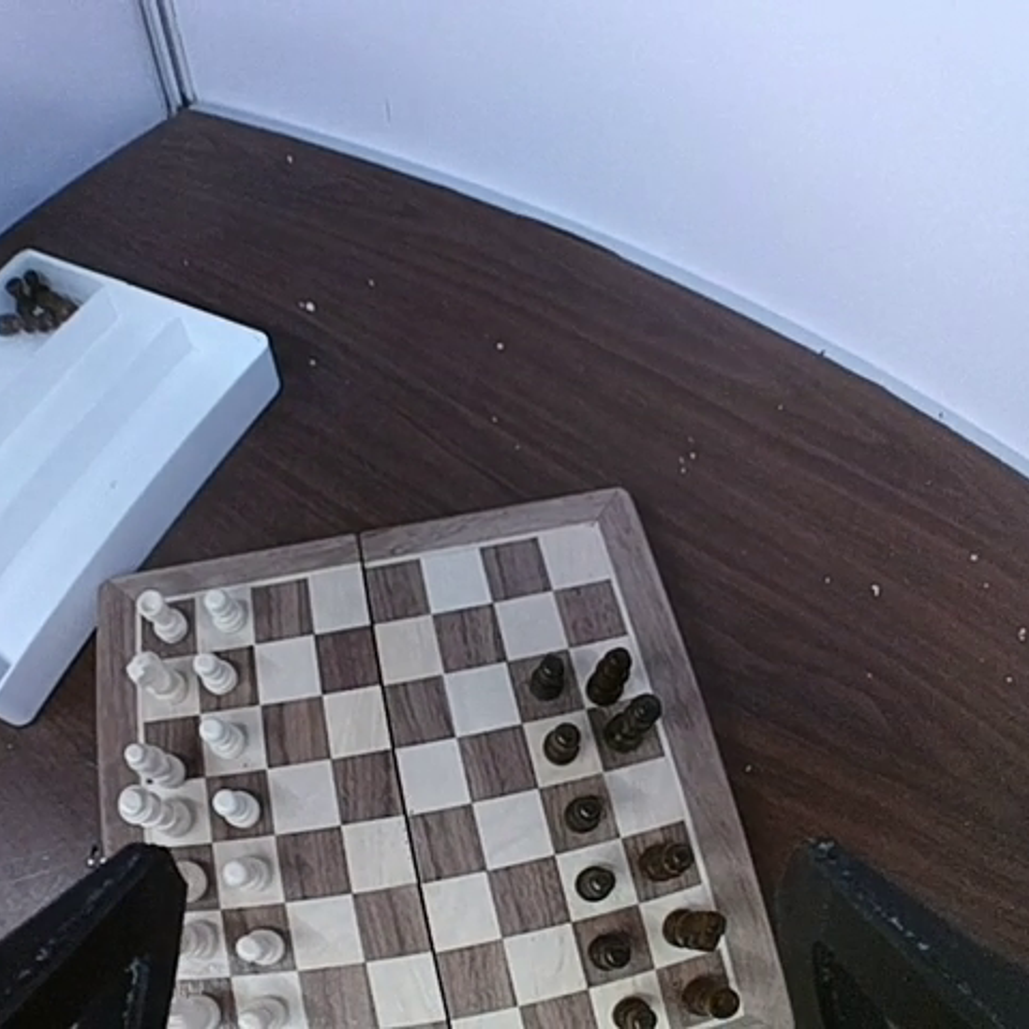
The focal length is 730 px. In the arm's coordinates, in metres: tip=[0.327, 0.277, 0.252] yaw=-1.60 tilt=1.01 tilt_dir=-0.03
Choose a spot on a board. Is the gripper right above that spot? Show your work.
Board: at (425, 905)
Where the gripper would land: (482, 930)
Gap right in the image: about -0.024 m
Gap up in the image: about 0.010 m
Image right, in the arm's axes = (cos(yaw), sin(yaw)) = (cos(-1.60), sin(-1.60)) = (-0.029, -1.000)
Image up, in the arm's axes = (-sin(yaw), cos(yaw)) = (1.000, -0.029)
Move = gap right * image right + gap up * image up = -0.024 * (-0.029, -1.000) + 0.010 * (1.000, -0.029) = (0.011, 0.024) m
New position = tip + move = (0.327, 0.277) + (0.011, 0.024) = (0.338, 0.301) m
Length of the move = sqrt(0.011^2 + 0.024^2) = 0.026 m
Lined up (within 0.02 m)? 0.026 >= 0.02, so no
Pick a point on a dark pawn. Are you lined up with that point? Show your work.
Dark pawn: at (605, 684)
Where the gripper would land: (482, 930)
Gap right in the image: about 0.054 m
Gap up in the image: about 0.103 m
Image right, in the arm's axes = (cos(yaw), sin(yaw)) = (cos(-1.60), sin(-1.60)) = (-0.029, -1.000)
Image up, in the arm's axes = (-sin(yaw), cos(yaw)) = (1.000, -0.029)
Move = gap right * image right + gap up * image up = 0.054 * (-0.029, -1.000) + 0.103 * (1.000, -0.029) = (0.101, -0.057) m
New position = tip + move = (0.327, 0.277) + (0.101, -0.057) = (0.428, 0.220) m
Length of the move = sqrt(0.101^2 + (-0.057)^2) = 0.116 m
Lined up (within 0.02 m)? 0.116 >= 0.02, so no
